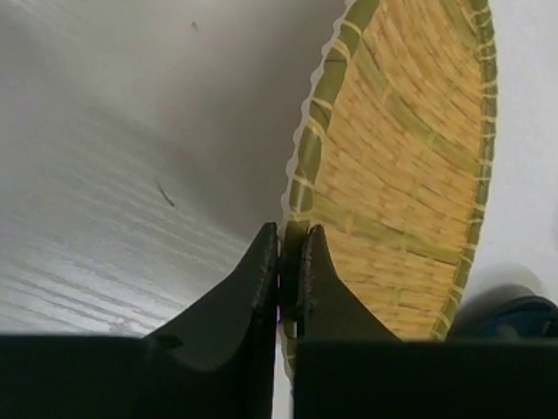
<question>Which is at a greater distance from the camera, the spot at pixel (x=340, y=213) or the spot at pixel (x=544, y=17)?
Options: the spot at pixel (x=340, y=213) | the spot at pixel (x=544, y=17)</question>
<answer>the spot at pixel (x=544, y=17)</answer>
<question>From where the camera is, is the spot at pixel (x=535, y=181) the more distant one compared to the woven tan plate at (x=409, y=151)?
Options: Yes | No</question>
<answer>Yes</answer>
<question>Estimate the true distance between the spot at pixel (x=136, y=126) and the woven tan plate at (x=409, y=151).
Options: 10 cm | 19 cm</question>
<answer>10 cm</answer>
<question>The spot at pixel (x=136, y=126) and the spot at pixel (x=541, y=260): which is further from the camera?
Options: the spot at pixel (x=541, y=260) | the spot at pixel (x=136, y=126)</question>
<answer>the spot at pixel (x=541, y=260)</answer>
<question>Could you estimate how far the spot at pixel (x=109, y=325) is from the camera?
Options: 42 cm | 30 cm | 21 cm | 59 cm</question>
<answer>21 cm</answer>
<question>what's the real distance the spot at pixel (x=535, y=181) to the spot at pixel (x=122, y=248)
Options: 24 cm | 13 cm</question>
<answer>24 cm</answer>
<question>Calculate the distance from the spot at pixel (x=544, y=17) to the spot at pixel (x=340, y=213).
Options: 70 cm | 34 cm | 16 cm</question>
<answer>16 cm</answer>
